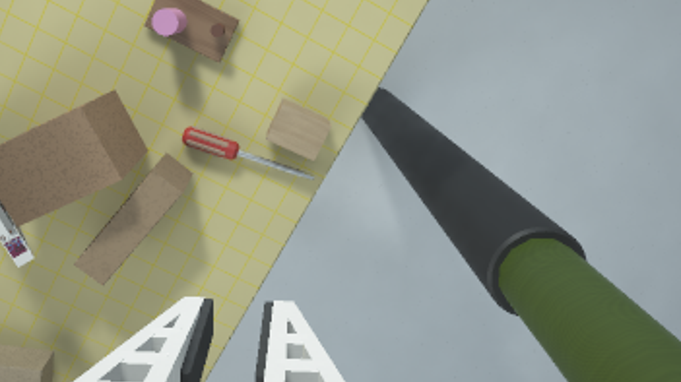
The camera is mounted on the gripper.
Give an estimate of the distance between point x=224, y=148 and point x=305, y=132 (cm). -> about 7.0 centimeters
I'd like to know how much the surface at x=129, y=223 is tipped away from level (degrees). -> about 0°
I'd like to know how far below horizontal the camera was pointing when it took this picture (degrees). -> about 70°
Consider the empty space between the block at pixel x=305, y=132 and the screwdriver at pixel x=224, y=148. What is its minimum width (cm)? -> about 1.6 centimeters
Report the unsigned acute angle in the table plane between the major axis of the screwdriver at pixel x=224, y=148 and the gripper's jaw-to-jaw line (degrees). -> about 17°
